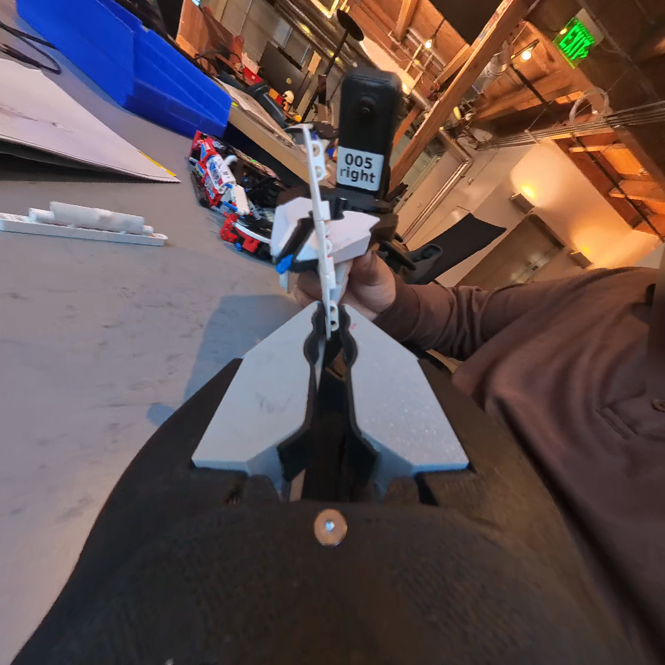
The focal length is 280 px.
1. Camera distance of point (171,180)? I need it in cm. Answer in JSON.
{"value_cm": 35.9}
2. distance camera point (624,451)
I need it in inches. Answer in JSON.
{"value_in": 7.8}
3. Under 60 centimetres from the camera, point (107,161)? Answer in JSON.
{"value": true}
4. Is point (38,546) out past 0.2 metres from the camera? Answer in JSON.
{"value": false}
